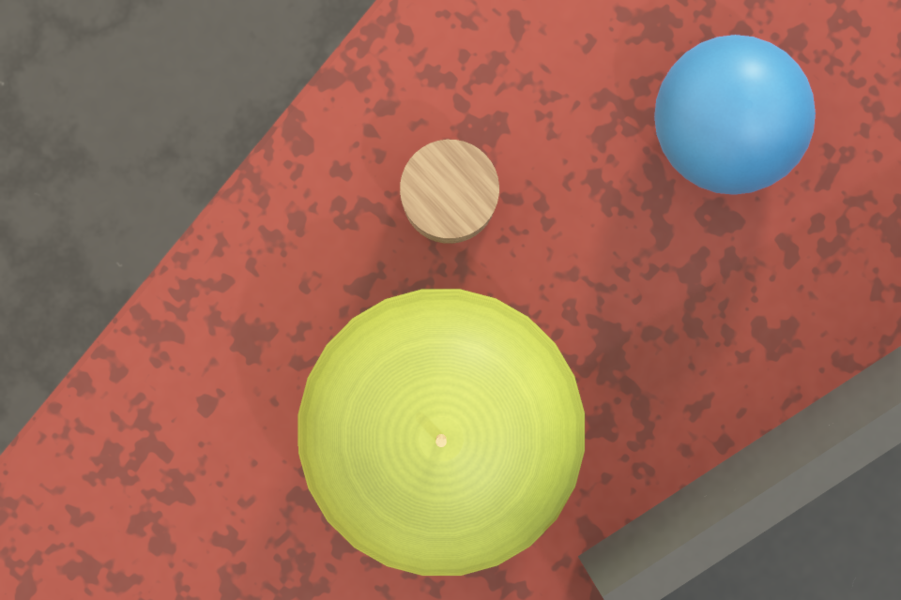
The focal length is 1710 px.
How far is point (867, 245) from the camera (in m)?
0.484
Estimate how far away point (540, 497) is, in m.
0.425
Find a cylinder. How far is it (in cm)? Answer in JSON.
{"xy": [449, 190], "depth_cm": 45.8}
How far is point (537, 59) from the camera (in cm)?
48.5
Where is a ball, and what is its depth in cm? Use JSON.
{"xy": [735, 114], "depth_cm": 44.2}
